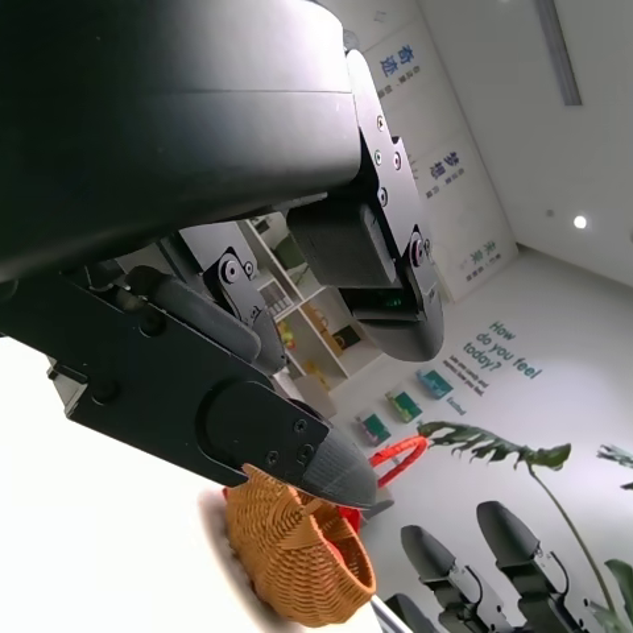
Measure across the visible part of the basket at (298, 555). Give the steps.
Actual span: about 10.9 cm
Edge pixels: (246, 571), (344, 517)
Span in pixels = sqrt((344 - 246)^2 + (571 - 517)^2) = 112 px
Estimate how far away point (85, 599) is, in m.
0.29
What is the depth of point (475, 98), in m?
3.55
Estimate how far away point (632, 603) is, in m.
1.41
